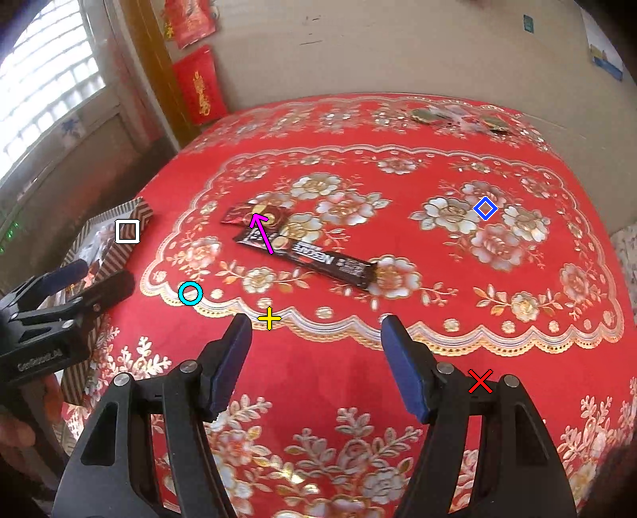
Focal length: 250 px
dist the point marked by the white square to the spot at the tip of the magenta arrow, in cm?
It comes to 21.2 centimetres.
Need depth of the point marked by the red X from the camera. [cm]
Its depth is about 6.6 centimetres.
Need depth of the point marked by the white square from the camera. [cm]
The depth is 28.0 centimetres.
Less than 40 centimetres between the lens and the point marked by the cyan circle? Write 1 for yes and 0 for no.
1
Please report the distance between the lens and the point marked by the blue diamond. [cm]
Depth: 21.0 centimetres.
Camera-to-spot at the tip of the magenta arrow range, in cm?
Somewhere near 25.2 centimetres.
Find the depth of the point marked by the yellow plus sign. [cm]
Looks like 18.9 centimetres.
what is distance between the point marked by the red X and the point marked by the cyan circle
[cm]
Somewhere around 24.1 centimetres.
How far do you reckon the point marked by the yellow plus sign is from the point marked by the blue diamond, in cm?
About 24.0 centimetres apart.
